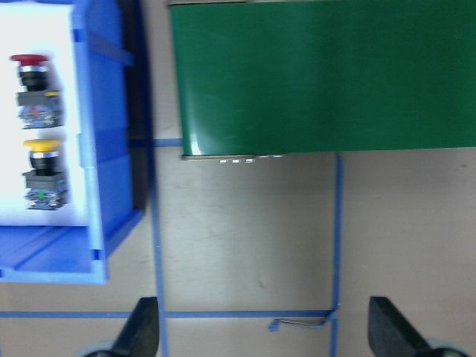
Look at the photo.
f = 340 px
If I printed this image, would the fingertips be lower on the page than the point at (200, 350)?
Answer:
no
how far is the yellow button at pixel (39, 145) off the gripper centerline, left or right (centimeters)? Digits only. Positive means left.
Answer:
23.5
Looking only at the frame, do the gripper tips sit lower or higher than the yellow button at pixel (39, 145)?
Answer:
lower
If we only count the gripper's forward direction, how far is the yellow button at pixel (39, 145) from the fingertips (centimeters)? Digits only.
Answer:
22.6
